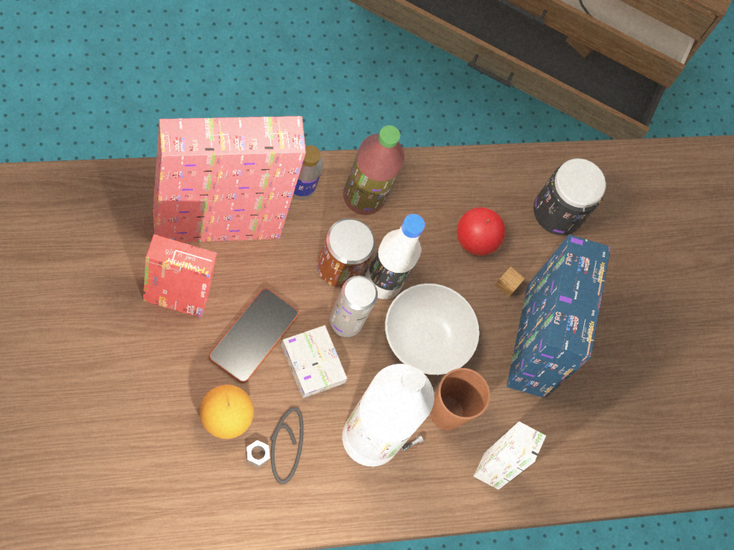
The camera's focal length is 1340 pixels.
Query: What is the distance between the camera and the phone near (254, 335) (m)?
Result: 2.02
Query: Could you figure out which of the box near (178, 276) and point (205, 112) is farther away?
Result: point (205, 112)
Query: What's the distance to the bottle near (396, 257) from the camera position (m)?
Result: 1.95
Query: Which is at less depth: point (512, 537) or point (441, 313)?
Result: point (441, 313)
